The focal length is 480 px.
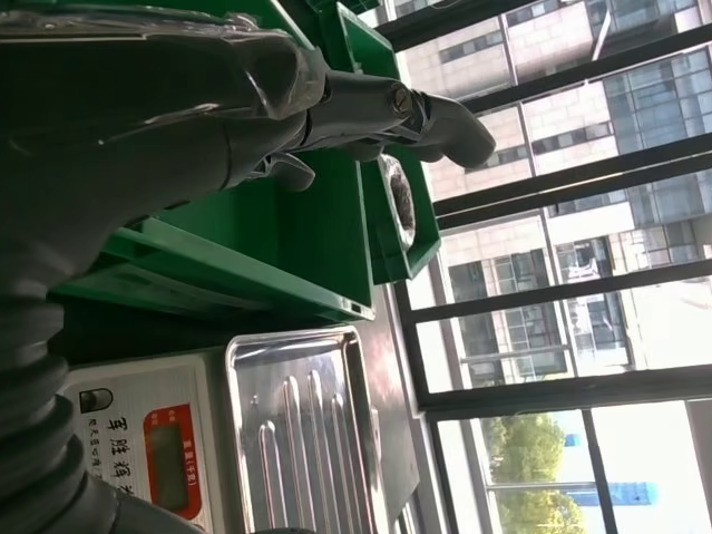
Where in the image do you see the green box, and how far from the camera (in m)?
(298,234), 0.539 m

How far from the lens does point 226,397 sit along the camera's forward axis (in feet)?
0.993

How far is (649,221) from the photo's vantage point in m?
1.960

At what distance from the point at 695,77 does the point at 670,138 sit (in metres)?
0.243

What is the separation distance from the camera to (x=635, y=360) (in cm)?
200.0

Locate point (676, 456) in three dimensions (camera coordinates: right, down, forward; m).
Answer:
(1.320, 0.779, 1.952)

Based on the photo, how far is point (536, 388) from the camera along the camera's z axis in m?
2.219

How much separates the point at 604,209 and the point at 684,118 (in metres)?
0.443

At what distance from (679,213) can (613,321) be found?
19.84 inches

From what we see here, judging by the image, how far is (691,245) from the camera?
1877 millimetres

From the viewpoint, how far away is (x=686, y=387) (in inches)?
74.35

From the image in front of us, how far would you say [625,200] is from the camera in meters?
2.007

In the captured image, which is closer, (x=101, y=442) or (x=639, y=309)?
(x=101, y=442)

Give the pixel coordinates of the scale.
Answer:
(253,435)

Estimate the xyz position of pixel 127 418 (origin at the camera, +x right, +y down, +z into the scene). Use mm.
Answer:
(-130, 86, 273)

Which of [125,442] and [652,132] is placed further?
[652,132]

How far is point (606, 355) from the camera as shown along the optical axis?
6.755ft

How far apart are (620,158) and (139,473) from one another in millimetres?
2206

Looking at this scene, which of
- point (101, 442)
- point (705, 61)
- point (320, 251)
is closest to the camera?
point (101, 442)
